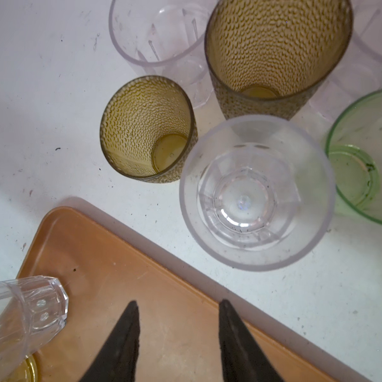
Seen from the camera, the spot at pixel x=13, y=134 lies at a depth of 28 cm.
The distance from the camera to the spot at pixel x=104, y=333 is 22 cm.
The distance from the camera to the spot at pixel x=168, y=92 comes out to 17 cm.
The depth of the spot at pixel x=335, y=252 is 19 cm.
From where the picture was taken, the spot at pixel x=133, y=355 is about 8 cm away.
